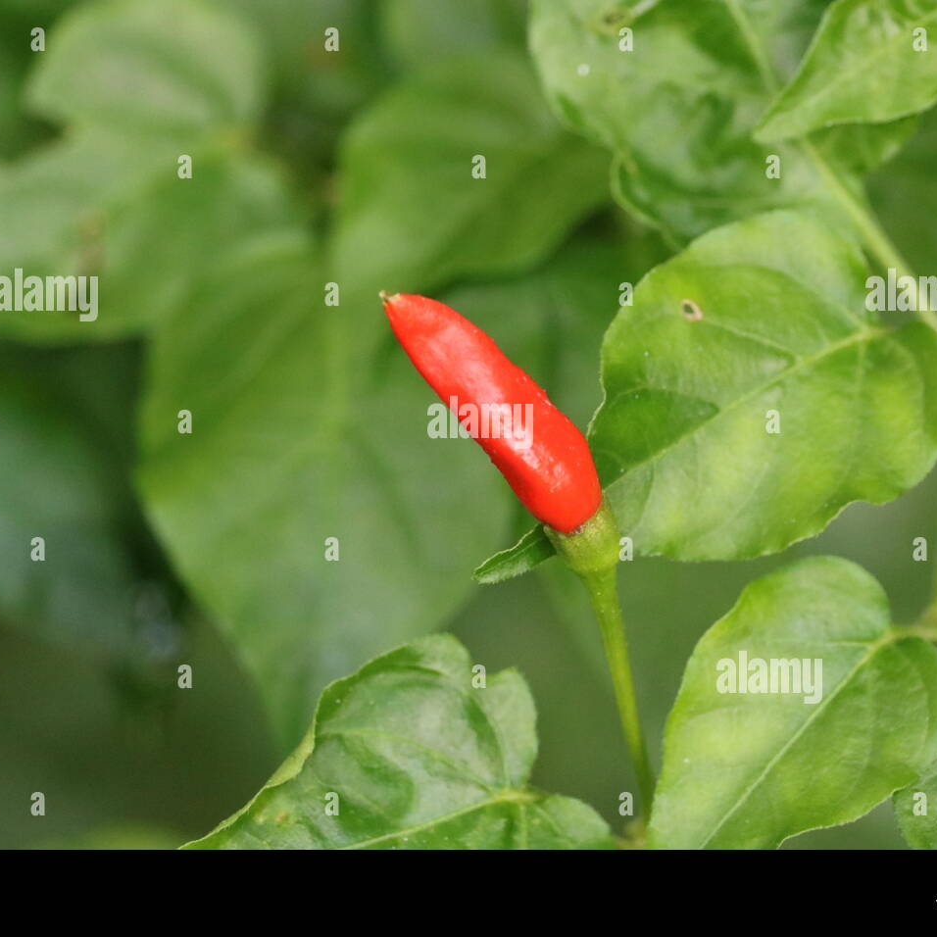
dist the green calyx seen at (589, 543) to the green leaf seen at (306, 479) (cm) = 8.7
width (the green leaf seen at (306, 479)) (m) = 0.060
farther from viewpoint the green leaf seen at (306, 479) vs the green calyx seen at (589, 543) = green leaf
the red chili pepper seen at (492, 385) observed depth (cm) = 18.0
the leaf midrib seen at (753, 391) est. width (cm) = 0.1
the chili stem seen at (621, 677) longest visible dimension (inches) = 1.0
